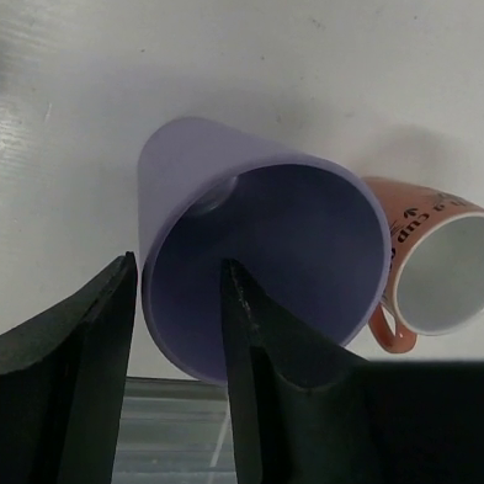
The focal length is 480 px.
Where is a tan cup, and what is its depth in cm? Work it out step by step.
Pixel: (453, 250)
Edges: (439, 190), (442, 333)
Apparent span = √((442 − 439)² + (333 − 190)²) = 143 px
Real span ≈ 7.4 cm
Depth = focal length × real span / apparent span = 480 × 7.4 / 143 = 24.8 cm
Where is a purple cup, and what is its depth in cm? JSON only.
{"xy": [325, 265], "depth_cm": 18.2}
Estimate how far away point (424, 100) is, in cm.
29.3
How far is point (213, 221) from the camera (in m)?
0.244
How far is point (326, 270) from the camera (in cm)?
18.1
